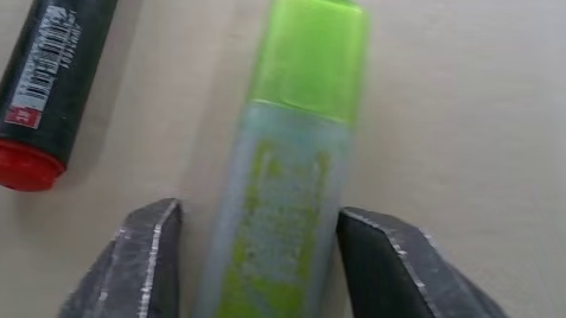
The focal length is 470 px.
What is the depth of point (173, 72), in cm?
11.1
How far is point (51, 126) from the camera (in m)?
0.094
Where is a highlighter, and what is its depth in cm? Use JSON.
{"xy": [283, 226], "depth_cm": 8.9}
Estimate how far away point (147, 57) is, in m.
0.111
